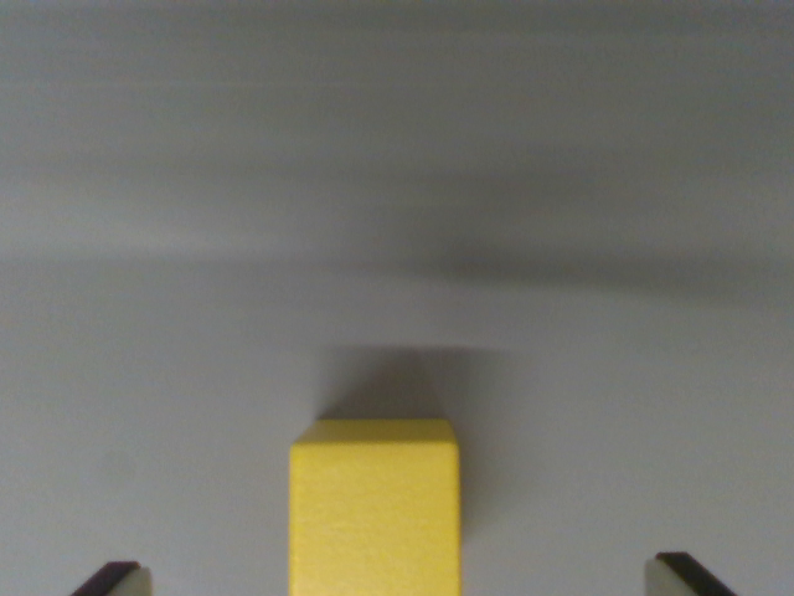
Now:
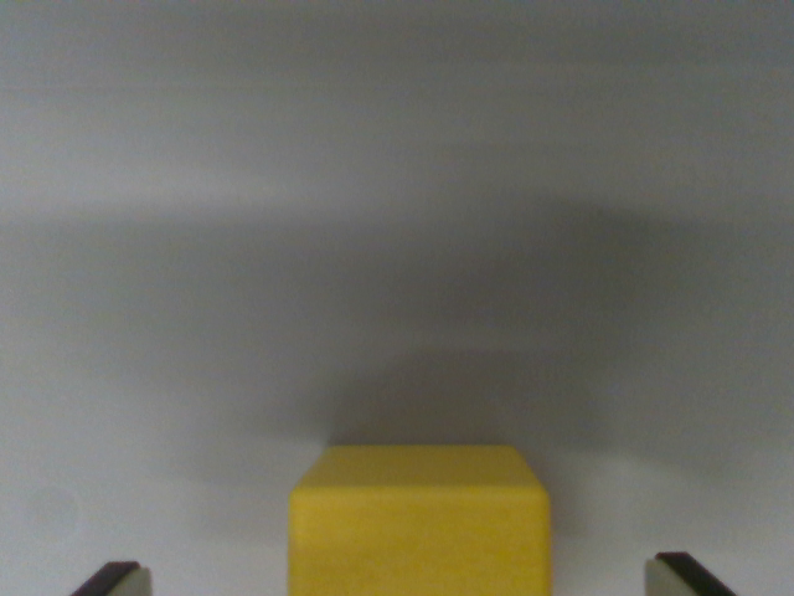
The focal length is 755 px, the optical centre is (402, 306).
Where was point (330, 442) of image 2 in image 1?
[318, 417]
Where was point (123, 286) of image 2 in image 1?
[166, 306]
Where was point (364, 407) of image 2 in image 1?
[341, 393]
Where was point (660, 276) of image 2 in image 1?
[552, 297]
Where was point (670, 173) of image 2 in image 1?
[558, 224]
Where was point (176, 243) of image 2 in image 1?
[204, 276]
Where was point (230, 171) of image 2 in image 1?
[243, 224]
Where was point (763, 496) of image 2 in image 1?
[626, 453]
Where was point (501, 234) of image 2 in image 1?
[439, 267]
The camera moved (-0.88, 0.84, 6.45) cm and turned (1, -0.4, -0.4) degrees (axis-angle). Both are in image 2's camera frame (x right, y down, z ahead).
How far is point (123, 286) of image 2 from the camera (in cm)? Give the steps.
Same point in image 1: (166, 306)
Lens distortion: small
With the camera's turn undone = (166, 306) rotated by (-1, 0.4, 0.4) degrees = (172, 318)
Parallax in x = 172 − 123 = 49 px
Pixels from centre = 172 − 402 = -230 px
Depth = (focal length × move right − pixels from centre × move ahead) / parallax = (755 × (-0.88) − (-230) × 6.45) / 49 = (-664.4 − (-1483.5)) / 49 = 819.1 / 49 = 16.7 cm
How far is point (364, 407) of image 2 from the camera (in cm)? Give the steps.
Same point in image 1: (341, 393)
Lens distortion: small
With the camera's turn undone = (341, 393) rotated by (-1, 0.4, 0.4) degrees = (346, 406)
Parallax in x = 346 − 364 = -18 px
Pixels from centre = 346 − 402 = -56 px
Depth = (focal length × move right − pixels from centre × move ahead) / parallax = (755 × (-0.88) − (-56) × 6.45) / (-18) = (-664.4 − (-361.2)) / (-18) = -303.2 / (-18) = 16.8 cm
